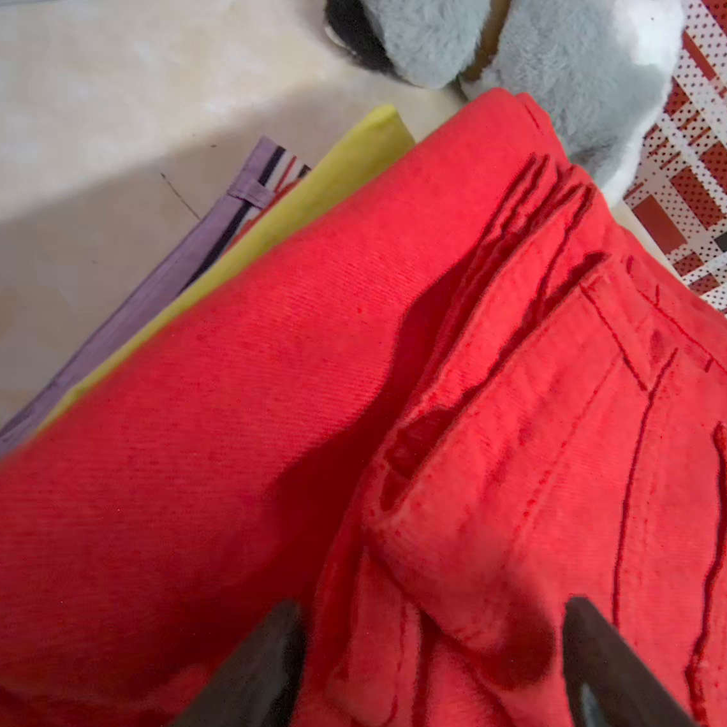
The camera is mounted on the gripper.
<question>Is my hand over to the right of the grey-white plush toy @ [588, 54]? (yes/no)</question>
<answer>No.</answer>
<question>State whether the grey-white plush toy @ [588, 54] lies to the right or left of the red trousers @ [452, 426] as seen in the image.</question>
<answer>Right.</answer>
<question>Answer down or up: on screen, which way is the red trousers @ [452, 426] from the grey-white plush toy @ [588, 54]?</question>
<answer>Down.</answer>
